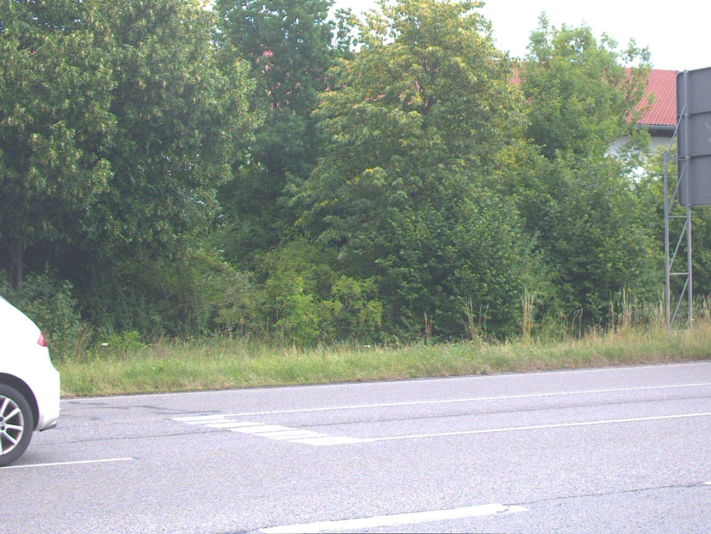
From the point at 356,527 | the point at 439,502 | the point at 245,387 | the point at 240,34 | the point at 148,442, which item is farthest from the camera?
the point at 240,34

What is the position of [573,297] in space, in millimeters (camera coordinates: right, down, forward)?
(4441, 618, 31034)

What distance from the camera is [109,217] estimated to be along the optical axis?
27.6 metres

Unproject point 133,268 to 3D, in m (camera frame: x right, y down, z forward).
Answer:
(-4.77, 0.02, 32.75)

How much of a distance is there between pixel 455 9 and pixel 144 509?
23.4 metres

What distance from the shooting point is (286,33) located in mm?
36333

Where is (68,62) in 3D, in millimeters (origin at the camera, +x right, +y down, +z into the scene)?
(-4900, -3466, 26032)

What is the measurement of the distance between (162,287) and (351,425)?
1908 cm

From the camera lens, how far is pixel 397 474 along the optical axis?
1031cm

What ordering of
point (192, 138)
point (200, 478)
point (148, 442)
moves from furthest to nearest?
point (192, 138)
point (148, 442)
point (200, 478)

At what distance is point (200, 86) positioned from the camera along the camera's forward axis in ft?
90.7

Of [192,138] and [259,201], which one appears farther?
[259,201]

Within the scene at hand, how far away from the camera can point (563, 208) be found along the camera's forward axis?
31687 mm

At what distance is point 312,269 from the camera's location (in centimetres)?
3293

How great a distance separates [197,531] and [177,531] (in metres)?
0.15

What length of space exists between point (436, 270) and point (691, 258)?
21.6 ft

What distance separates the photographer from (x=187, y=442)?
42.3 feet

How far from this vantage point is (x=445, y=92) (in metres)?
31.2

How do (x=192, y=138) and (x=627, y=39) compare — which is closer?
(x=192, y=138)

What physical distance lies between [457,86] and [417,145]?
2936mm

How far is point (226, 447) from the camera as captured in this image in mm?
12400

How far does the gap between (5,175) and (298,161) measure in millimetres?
11815

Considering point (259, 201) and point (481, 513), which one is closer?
point (481, 513)
